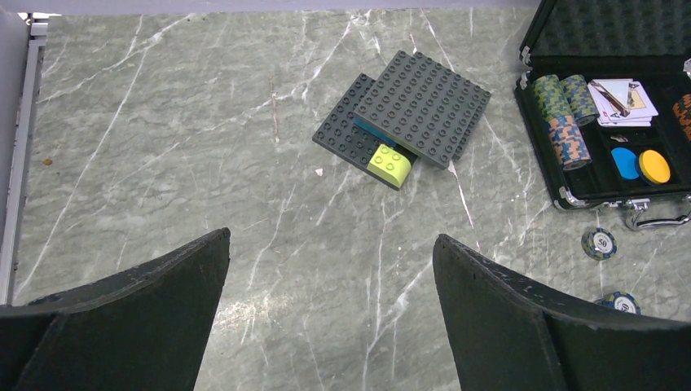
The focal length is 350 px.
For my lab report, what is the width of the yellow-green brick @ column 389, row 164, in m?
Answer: Somewhere near 0.047 m.
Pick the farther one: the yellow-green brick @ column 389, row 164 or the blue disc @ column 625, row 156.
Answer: The blue disc, by depth.
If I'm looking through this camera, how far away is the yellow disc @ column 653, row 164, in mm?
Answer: The depth is 494 mm.
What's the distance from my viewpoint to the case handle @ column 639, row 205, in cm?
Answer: Estimated at 45.4 cm.
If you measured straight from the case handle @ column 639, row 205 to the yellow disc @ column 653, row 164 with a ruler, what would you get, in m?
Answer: ~0.089 m
